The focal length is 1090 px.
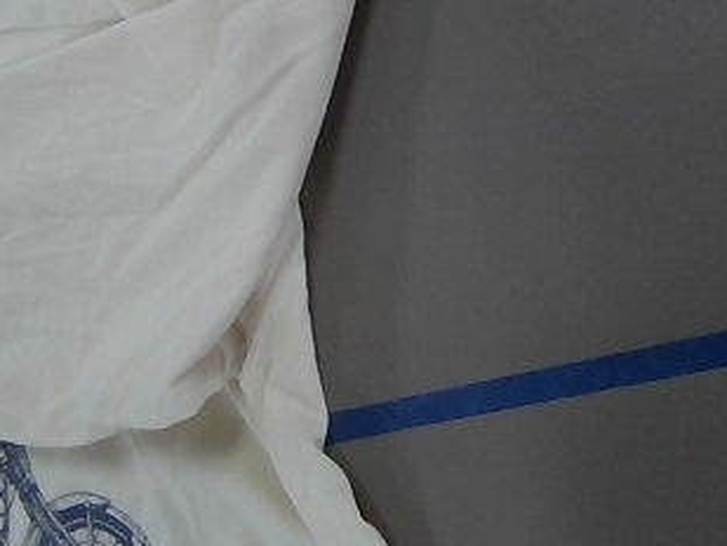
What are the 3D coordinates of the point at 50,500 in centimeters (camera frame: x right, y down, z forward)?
(-10.8, 7.8, 40.2)

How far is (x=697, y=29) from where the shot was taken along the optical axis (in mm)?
300

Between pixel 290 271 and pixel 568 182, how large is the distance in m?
0.095

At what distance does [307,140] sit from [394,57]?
38 millimetres

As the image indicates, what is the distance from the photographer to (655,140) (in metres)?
0.307

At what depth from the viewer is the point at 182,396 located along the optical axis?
34.5 cm

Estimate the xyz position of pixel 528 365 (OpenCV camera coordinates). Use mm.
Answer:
(50, 28, 328)

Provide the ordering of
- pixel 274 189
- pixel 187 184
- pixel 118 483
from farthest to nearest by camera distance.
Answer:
1. pixel 118 483
2. pixel 187 184
3. pixel 274 189

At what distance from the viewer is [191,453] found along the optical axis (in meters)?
0.375

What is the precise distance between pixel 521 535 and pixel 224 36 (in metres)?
0.181

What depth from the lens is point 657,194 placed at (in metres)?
0.309

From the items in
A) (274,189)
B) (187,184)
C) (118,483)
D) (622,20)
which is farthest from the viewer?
(118,483)

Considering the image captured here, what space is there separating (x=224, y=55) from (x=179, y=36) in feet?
0.063

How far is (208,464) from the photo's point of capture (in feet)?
1.223

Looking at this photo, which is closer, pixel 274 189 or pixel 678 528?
pixel 678 528

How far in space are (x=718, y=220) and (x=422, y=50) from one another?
105 mm

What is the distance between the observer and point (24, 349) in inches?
15.60

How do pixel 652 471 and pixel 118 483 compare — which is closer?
pixel 652 471

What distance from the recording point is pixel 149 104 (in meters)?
0.369

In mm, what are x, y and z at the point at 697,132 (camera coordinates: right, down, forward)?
(96, -40, 302)

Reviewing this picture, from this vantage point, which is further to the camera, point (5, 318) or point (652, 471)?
point (5, 318)

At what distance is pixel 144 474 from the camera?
1.261 ft
